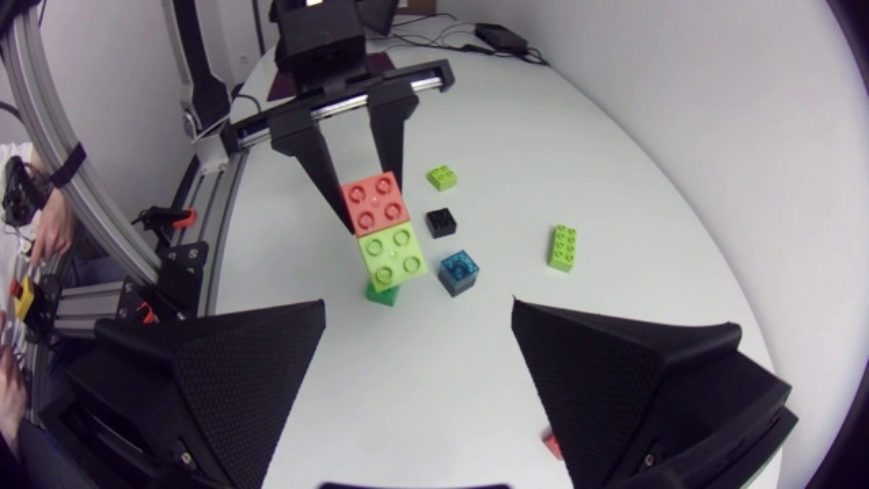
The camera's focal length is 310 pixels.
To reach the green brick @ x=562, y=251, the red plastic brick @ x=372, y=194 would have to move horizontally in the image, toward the right.
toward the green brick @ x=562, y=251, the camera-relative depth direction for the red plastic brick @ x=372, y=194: farther
